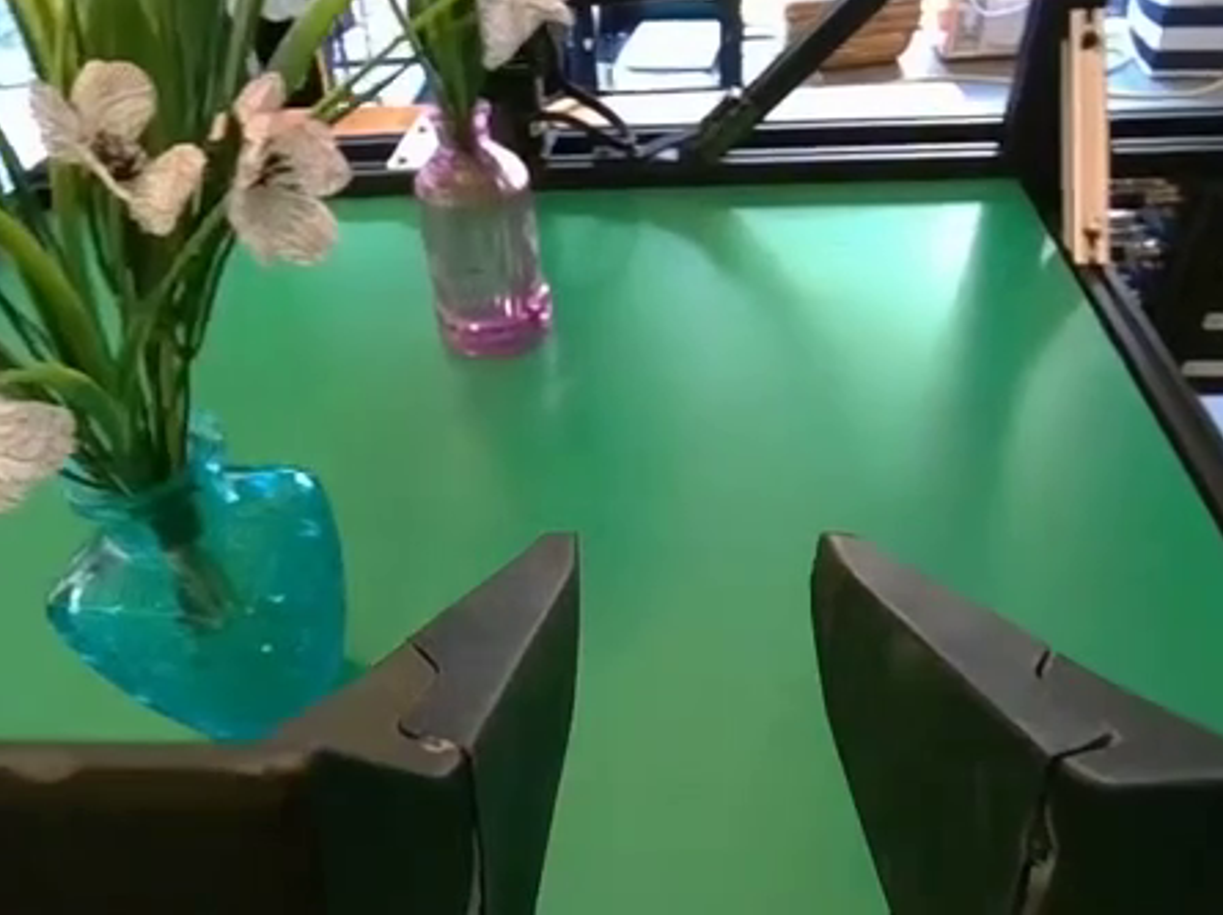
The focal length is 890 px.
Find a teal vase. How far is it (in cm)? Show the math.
Position in the image: (196, 603)
Opposite edges: (73, 560), (343, 611)
Size in pixels = sqrt((343 - 73)^2 + (611 - 560)^2) = 275 px
Physical size ≈ 8.8 cm
Depth = focal length * physical size / size in pixels = 890 * 8.8 / 275 = 28.5 cm
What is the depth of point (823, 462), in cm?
43.1
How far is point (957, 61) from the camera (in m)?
2.786
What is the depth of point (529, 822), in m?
0.085
